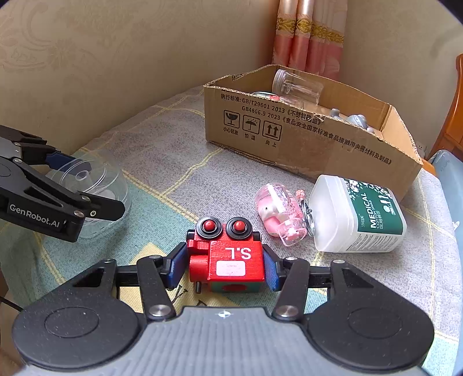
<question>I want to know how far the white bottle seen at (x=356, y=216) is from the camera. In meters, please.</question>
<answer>Roughly 0.140 m</answer>
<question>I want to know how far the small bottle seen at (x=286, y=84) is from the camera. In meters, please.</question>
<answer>Roughly 0.342 m</answer>
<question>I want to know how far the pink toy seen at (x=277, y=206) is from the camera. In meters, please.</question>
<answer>Roughly 0.165 m</answer>
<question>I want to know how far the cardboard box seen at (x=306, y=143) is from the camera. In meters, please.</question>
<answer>Roughly 0.201 m</answer>
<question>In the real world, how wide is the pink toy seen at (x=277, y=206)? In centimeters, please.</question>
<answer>Roughly 3.2 cm</answer>
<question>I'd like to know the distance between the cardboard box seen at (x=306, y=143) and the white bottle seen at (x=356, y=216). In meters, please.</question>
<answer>Roughly 0.093 m</answer>
